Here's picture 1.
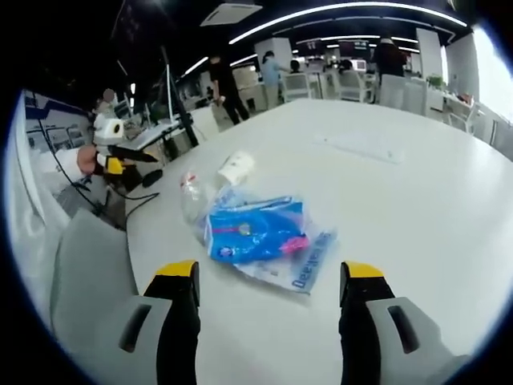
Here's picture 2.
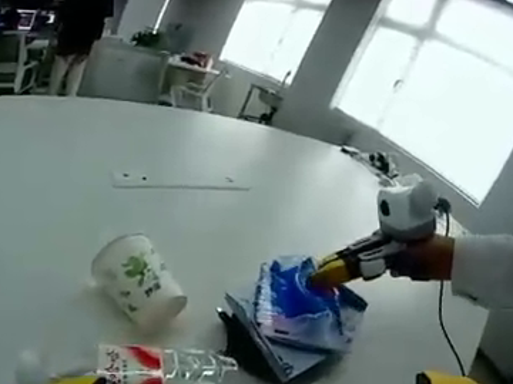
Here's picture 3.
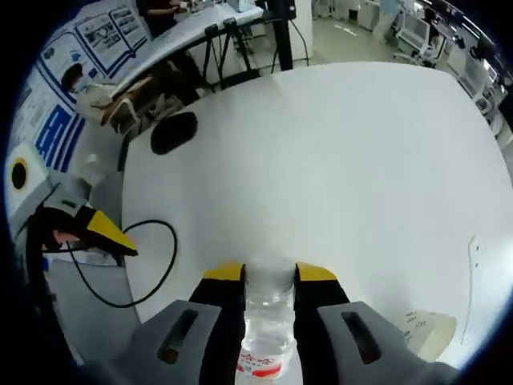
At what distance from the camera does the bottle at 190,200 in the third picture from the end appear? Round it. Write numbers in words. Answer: thirty-two centimetres
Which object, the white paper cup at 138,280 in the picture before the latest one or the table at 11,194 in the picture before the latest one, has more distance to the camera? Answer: the table
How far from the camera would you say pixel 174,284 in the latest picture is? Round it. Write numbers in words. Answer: eighteen centimetres
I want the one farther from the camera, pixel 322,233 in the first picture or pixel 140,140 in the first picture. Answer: pixel 140,140 in the first picture
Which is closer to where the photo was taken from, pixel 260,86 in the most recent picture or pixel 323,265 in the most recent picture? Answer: pixel 323,265 in the most recent picture
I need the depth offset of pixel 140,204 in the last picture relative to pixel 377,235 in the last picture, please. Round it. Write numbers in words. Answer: seven centimetres
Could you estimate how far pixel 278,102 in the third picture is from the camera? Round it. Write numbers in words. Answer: twenty-five centimetres
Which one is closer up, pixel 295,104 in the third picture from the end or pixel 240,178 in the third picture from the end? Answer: pixel 240,178 in the third picture from the end
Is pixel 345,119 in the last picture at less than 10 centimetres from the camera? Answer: no
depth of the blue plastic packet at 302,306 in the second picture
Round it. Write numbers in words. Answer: thirty centimetres
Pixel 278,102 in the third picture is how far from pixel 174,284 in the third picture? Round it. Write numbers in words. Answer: thirty-one centimetres
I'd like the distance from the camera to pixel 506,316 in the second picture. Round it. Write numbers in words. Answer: one hundred sixty-four centimetres
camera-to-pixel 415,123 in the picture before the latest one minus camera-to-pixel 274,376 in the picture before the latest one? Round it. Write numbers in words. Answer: two hundred seven centimetres
